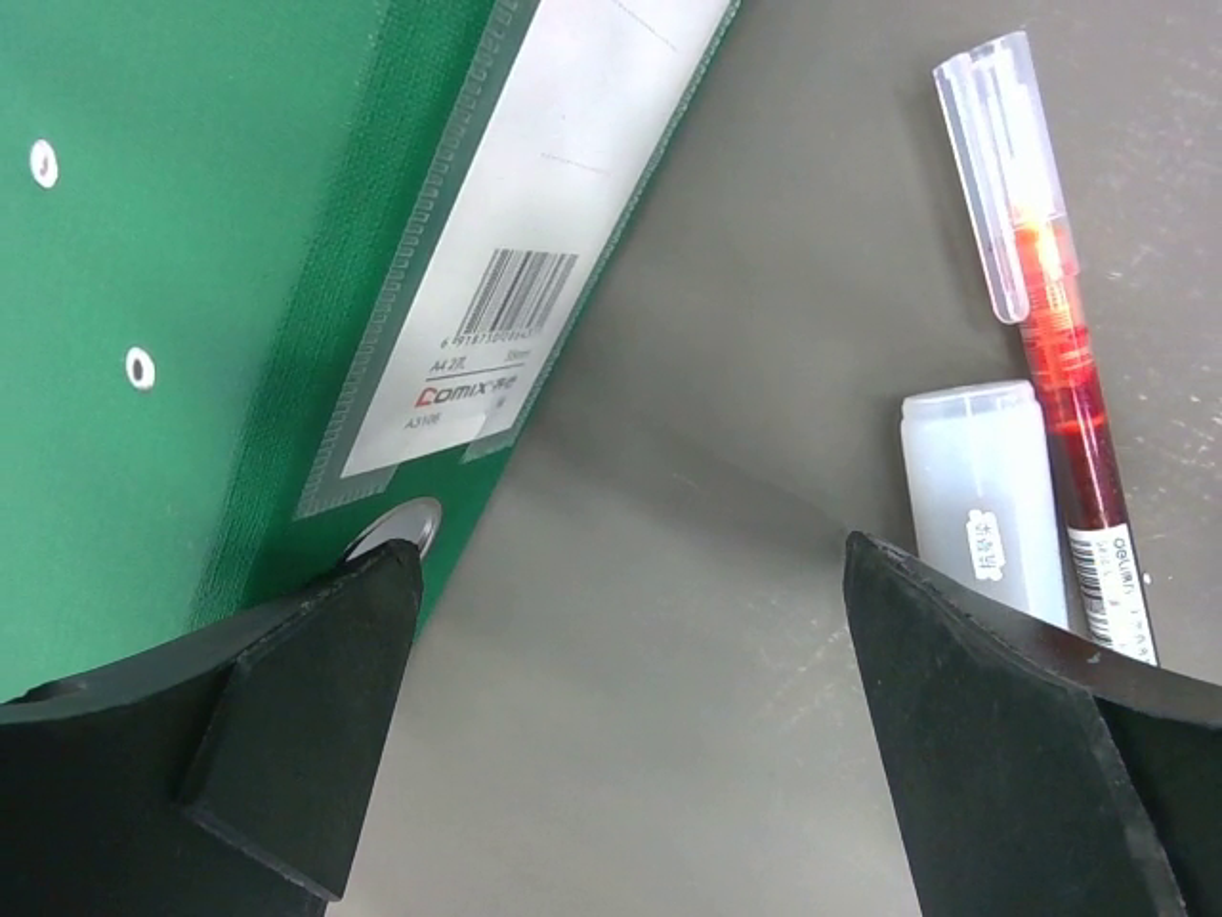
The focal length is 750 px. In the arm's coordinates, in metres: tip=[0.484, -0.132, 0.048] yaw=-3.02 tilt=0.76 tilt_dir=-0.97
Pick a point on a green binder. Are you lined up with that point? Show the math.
Green binder: pixel (312, 234)
Spot straight below the gripper: (662, 528)
Gap right in the image ≈ -0.013 m
Gap up in the image ≈ 0.059 m
Image right, in the arm's axes = (cos(yaw), sin(yaw)) = (cos(-3.02), sin(-3.02)) = (-0.993, -0.121)
Image up, in the arm's axes = (-sin(yaw), cos(yaw)) = (0.121, -0.993)
Move = gap right × image right + gap up × image up = -0.013 × (-0.993, -0.121) + 0.059 × (0.121, -0.993) = (0.020, -0.057) m
Goal = tip + move = (0.484, -0.132) + (0.020, -0.057) = (0.504, -0.189) m
Length of the move = √(0.020² + (-0.057)²) = 0.060 m
Lined up (within 0.02 m)? 0.060 ≥ 0.02, so no
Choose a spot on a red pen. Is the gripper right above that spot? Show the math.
Red pen: pixel (986, 85)
Spot straight below the gripper: (662, 528)
Gap right in the image ≈ 0.059 m
Gap up in the image ≈ 0.085 m
Image right, in the arm's axes = (cos(yaw), sin(yaw)) = (cos(-3.02), sin(-3.02)) = (-0.993, -0.121)
Image up, in the arm's axes = (-sin(yaw), cos(yaw)) = (0.121, -0.993)
Move = gap right × image right + gap up × image up = 0.059 × (-0.993, -0.121) + 0.085 × (0.121, -0.993) = (-0.048, -0.092) m
Goal = tip + move = (0.484, -0.132) + (-0.048, -0.092) = (0.436, -0.224) m
Length of the move = √((-0.048)² + (-0.092)²) = 0.104 m
Lined up (within 0.02 m)? 0.104 ≥ 0.02, so no
